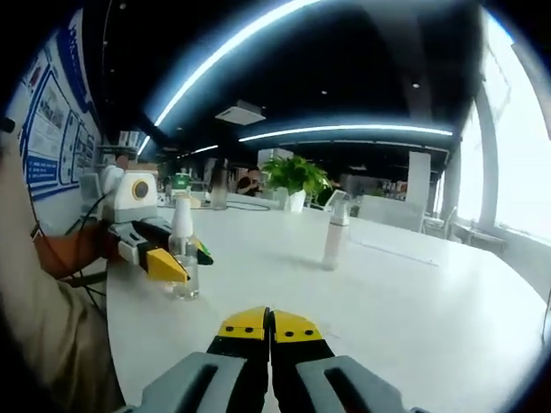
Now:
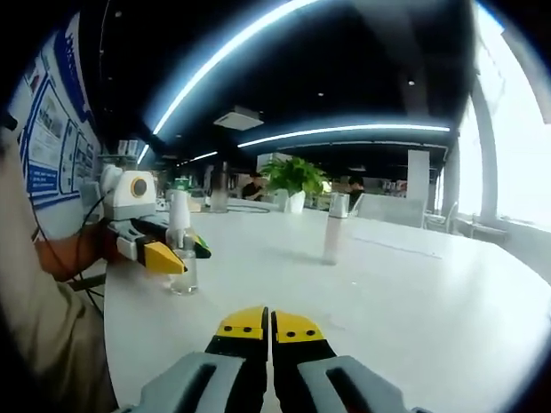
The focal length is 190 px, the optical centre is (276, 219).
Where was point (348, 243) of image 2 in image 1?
[347, 247]
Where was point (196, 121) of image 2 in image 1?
[198, 114]
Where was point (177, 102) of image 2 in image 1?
[179, 95]
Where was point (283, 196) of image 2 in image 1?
[283, 194]
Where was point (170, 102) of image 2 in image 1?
[172, 95]
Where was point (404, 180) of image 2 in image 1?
[405, 181]
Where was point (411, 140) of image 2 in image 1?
[412, 142]
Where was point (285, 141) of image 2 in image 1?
[287, 137]
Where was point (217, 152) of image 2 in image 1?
[218, 145]
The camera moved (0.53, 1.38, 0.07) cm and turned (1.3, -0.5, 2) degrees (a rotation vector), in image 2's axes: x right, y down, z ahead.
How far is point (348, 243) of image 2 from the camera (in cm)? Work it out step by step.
Same point in image 1: (347, 247)
Lens distortion: small
With the camera's turn undone = (347, 247) rotated by (-1.3, 0.5, -2) degrees = (350, 249)
Parallax in y = 249 - 243 = 6 px, too small to triangulate
Estimated depth: about 46.2 cm
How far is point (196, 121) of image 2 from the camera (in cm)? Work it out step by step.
Same point in image 1: (198, 114)
Lens distortion: too large to triangulate
Estimated depth: about 400.2 cm
